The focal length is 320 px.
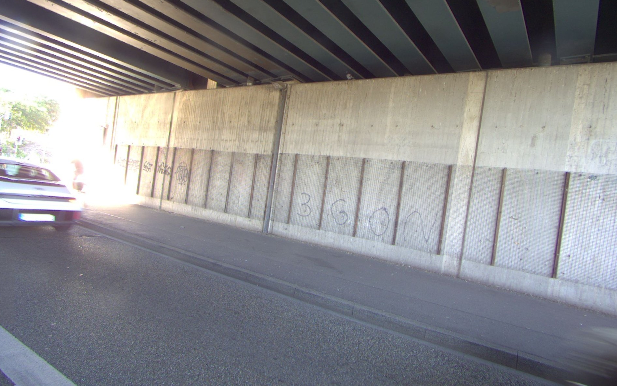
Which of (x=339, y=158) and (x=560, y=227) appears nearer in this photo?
(x=560, y=227)

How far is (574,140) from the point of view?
246 inches

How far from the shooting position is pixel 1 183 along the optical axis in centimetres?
592

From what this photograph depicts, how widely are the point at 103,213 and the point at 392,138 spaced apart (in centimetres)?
911

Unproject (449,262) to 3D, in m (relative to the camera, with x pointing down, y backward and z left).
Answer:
(1.51, -7.24, -3.19)

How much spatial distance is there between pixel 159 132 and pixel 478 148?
38.1ft

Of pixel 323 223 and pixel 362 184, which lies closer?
pixel 362 184

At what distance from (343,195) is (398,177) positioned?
1531 mm

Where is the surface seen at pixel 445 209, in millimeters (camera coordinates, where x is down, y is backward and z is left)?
(351, -7302, -3128)

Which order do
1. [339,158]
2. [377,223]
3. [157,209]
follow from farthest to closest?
[157,209] → [339,158] → [377,223]

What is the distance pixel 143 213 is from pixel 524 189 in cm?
1149

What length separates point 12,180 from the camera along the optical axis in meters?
6.01

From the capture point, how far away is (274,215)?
9.85 meters

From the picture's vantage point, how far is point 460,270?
708 cm

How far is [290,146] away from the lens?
9.70m

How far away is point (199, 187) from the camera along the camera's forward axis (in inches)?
458

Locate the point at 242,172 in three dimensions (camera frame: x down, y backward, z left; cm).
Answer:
(-66, -1062, 219)

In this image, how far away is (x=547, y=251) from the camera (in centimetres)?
632

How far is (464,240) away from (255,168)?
6324 millimetres

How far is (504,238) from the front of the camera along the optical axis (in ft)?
22.0

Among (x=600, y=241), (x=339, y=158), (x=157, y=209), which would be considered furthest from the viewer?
(x=157, y=209)

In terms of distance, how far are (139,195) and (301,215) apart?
8.17m

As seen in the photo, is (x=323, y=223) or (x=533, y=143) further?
(x=323, y=223)
